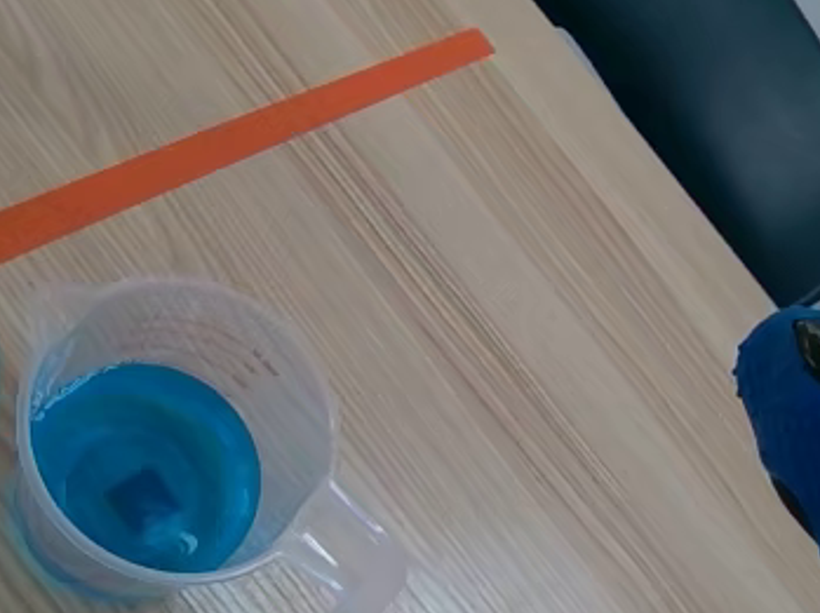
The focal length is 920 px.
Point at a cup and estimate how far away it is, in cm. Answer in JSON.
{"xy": [198, 329], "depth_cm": 30.2}
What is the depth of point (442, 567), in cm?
38.8
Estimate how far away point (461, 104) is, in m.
0.516
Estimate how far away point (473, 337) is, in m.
0.450
